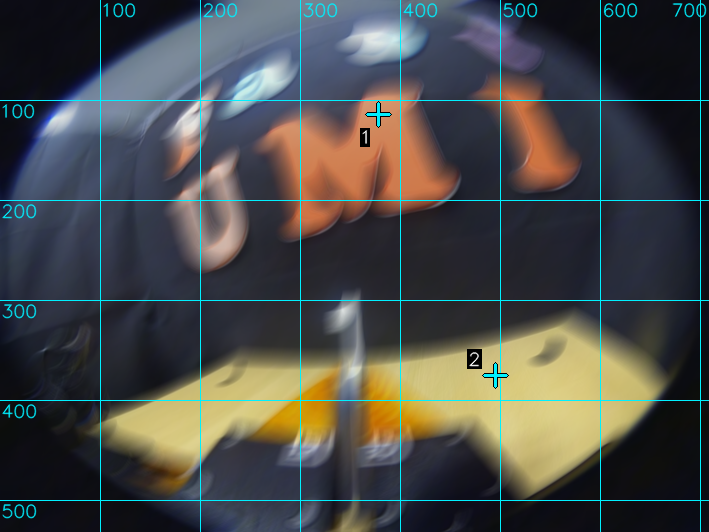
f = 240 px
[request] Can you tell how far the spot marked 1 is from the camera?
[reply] The spot marked 1 sits about 39.9 cm away.
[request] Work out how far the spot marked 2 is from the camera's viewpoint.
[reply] Maybe 38.2 cm.
